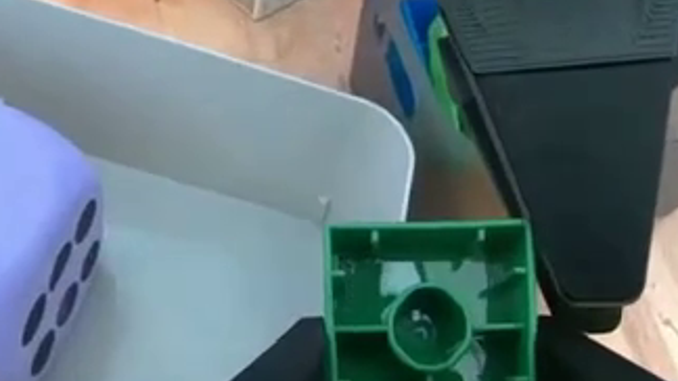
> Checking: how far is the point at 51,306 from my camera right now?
8.8 inches
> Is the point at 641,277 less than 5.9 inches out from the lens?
yes
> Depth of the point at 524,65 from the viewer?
4.0 inches
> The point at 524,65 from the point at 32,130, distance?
6.7 inches
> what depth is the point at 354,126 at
10.6 inches
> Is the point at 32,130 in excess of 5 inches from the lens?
yes
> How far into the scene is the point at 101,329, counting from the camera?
10.5 inches
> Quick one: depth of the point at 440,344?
4.0 inches
